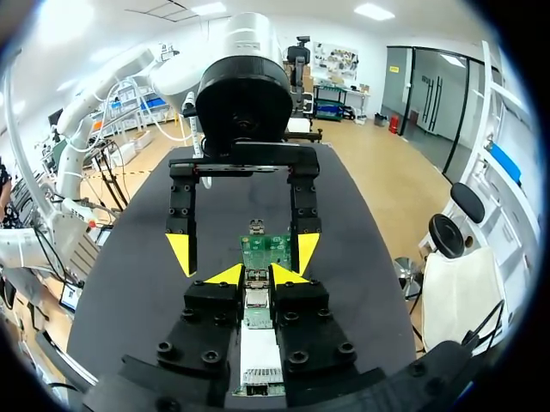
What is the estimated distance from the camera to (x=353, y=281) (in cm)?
27.2

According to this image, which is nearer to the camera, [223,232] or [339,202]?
[223,232]

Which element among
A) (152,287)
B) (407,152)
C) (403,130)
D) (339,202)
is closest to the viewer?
(152,287)

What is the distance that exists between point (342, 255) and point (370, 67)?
14.895 feet

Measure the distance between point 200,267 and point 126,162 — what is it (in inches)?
121.28

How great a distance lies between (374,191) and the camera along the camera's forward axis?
164.4cm

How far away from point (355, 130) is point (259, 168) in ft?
11.599

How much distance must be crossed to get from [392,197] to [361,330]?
1.826 metres

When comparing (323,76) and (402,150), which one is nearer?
(402,150)

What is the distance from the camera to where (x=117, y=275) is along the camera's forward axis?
0.267 meters

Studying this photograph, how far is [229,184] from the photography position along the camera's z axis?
0.495 metres

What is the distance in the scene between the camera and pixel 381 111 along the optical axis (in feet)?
11.286

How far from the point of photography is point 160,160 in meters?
2.273

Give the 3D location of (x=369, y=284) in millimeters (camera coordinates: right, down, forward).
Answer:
(188, 150, 261)

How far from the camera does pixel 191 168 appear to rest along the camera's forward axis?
150mm

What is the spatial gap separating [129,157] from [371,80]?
5.191 metres

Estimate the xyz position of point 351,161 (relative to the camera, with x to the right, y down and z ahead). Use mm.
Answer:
(1113, -499, 2089)

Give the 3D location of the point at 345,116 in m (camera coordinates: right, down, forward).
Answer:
(1.747, -1.838, 3.356)

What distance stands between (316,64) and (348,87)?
34.49 inches

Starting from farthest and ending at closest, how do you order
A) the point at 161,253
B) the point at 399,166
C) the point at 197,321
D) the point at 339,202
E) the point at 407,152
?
the point at 407,152
the point at 399,166
the point at 339,202
the point at 161,253
the point at 197,321

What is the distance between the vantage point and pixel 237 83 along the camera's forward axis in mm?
88

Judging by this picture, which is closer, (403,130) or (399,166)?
(399,166)

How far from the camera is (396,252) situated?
1.107 m
